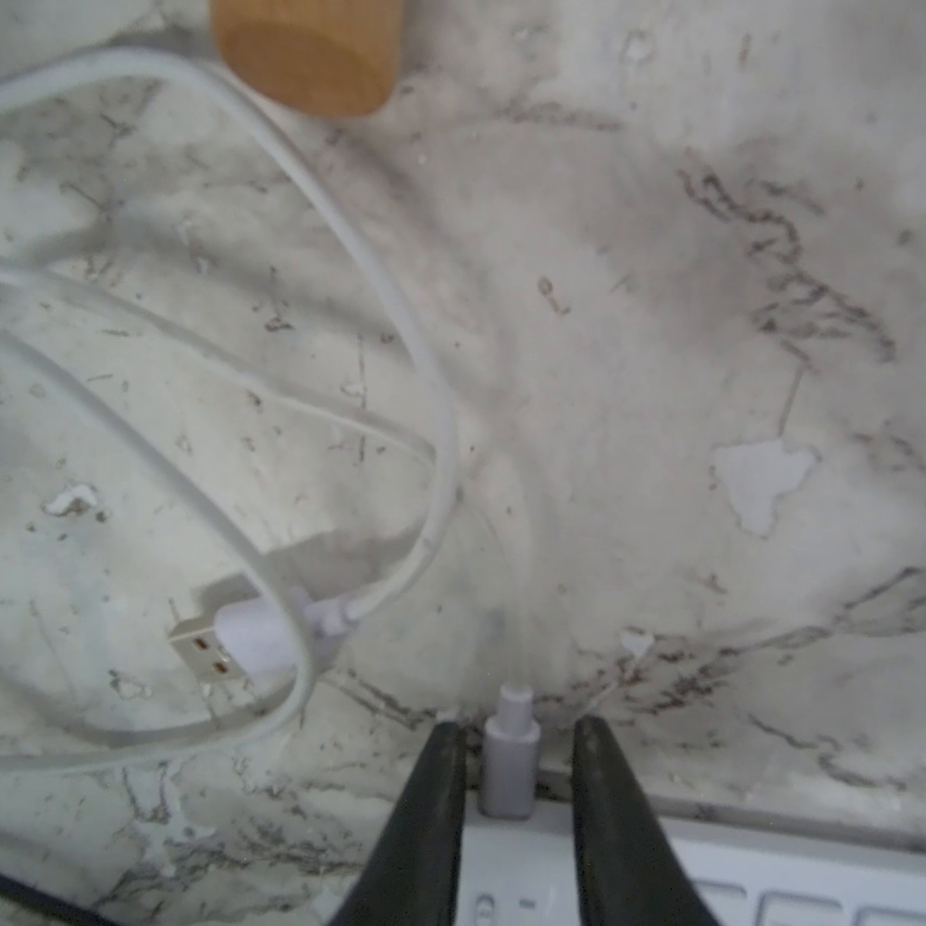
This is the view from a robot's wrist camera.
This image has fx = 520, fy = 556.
the plug at pixel <508, 762> range from camera: 9.4 centimetres
